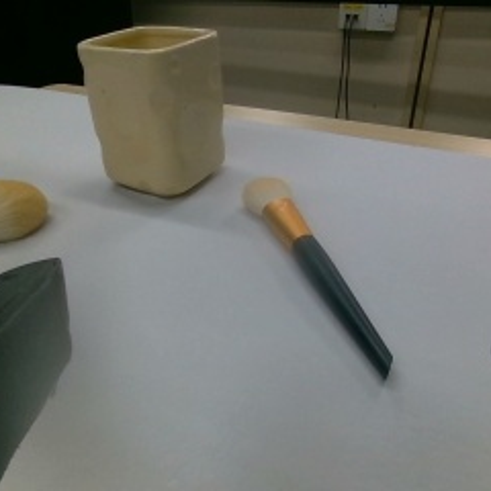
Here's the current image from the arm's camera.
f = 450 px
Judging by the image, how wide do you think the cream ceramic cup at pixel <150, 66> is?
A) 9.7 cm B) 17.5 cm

A)

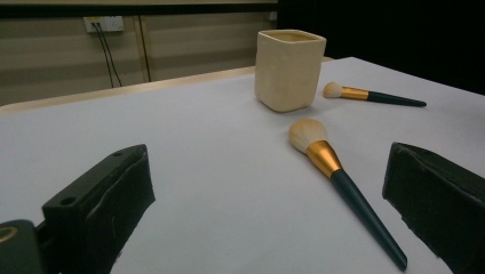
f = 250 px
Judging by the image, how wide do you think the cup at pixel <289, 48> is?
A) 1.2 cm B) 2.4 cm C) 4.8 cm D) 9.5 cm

D)

